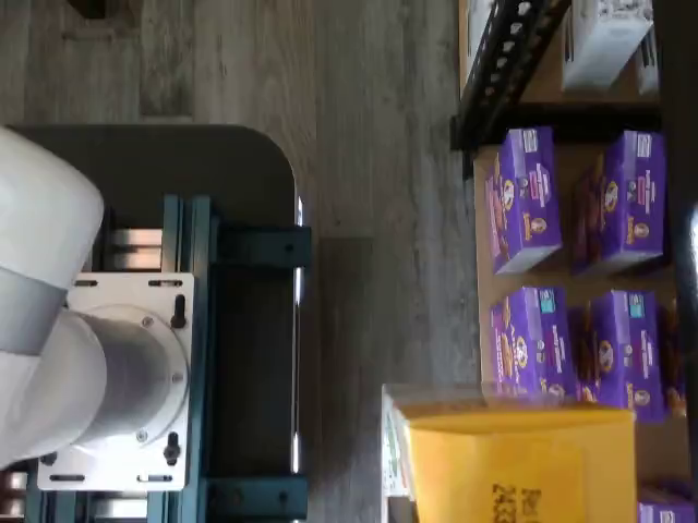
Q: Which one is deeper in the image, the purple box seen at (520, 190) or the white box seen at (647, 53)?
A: white box
